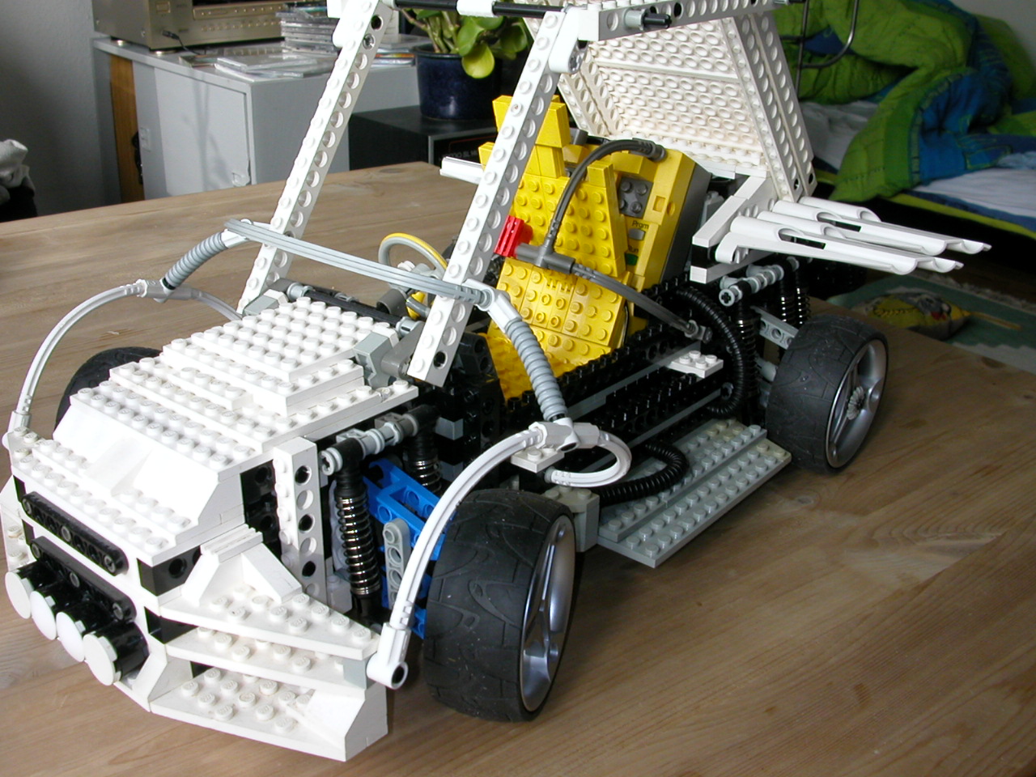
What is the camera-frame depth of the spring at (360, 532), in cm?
34.8
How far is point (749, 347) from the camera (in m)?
0.501
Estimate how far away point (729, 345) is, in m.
0.474
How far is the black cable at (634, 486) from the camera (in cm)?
43.2
